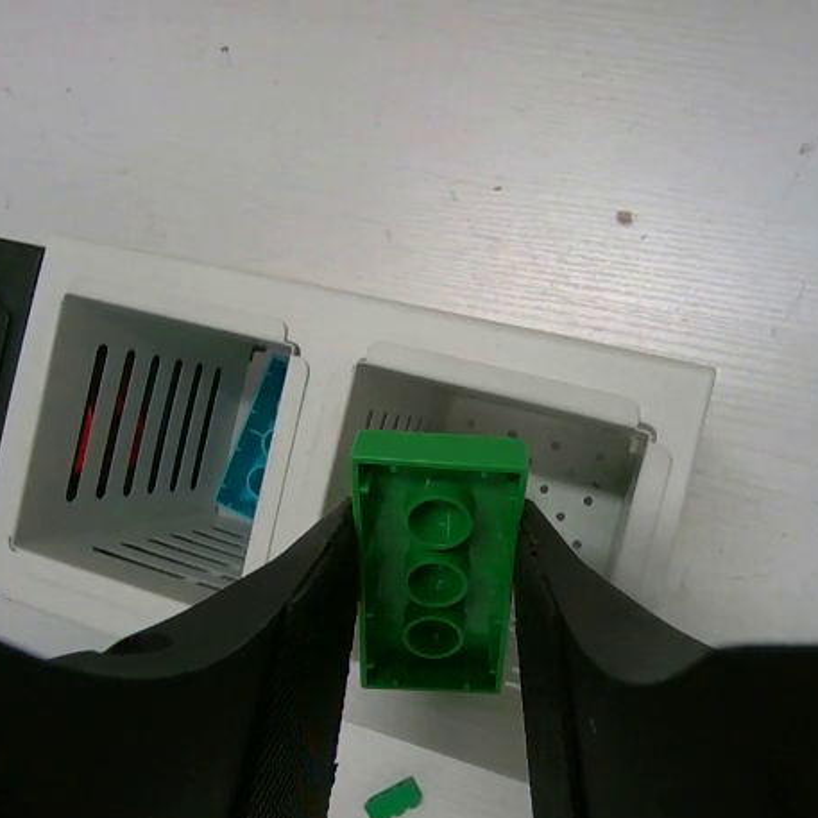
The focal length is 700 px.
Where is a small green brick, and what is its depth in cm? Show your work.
Position in the image: (394, 800)
Endpoints: (367, 814), (420, 788)
Apparent size = √((420 - 367)² + (814 - 788)²) = 59 px
Physical size ≈ 2.7 cm
Depth = focal length · physical size / apparent size = 700 · 2.7 / 59 = 32.0 cm
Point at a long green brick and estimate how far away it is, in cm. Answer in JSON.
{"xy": [437, 559], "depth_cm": 13.4}
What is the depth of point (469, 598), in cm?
14.4
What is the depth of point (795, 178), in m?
0.28
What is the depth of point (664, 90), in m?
0.29
